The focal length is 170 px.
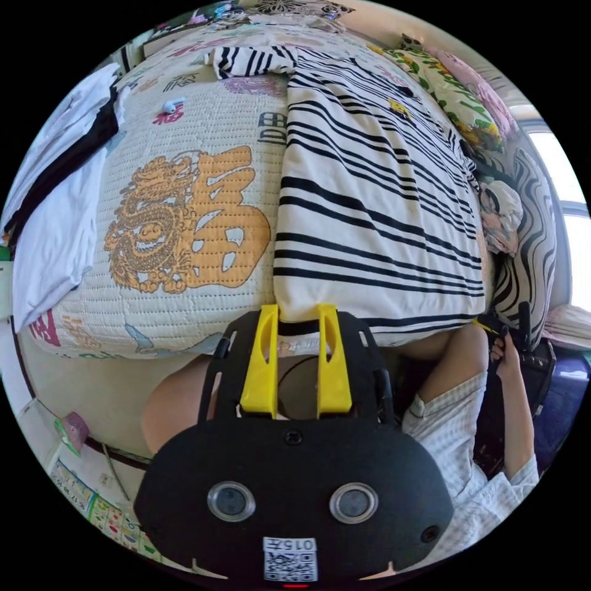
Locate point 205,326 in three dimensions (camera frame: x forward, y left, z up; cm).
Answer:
(16.5, 9.8, -2.7)

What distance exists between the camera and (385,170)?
0.203m

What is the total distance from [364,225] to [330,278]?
0.085 m

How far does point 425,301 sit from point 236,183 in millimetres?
310

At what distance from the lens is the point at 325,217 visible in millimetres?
175

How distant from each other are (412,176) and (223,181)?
0.966 feet

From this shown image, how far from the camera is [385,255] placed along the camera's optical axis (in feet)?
0.674

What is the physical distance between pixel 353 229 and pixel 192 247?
180 mm

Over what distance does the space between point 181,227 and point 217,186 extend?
0.060 meters

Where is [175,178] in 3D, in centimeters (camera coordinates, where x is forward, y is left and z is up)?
(13.9, 14.4, 14.2)

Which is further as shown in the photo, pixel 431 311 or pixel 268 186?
pixel 431 311

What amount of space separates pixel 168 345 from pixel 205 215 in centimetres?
14.6

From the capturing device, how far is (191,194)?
0.147m

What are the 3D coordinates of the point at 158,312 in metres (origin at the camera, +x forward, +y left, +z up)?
(0.143, 0.146, -0.012)

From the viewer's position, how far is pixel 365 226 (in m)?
0.192

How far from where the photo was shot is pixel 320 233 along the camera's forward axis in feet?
0.576

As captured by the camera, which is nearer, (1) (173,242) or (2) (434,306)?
(1) (173,242)

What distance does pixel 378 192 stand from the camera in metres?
0.204

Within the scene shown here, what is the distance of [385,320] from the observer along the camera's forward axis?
21.0 centimetres

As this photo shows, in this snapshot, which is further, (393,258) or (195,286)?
(393,258)

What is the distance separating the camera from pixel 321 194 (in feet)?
0.560
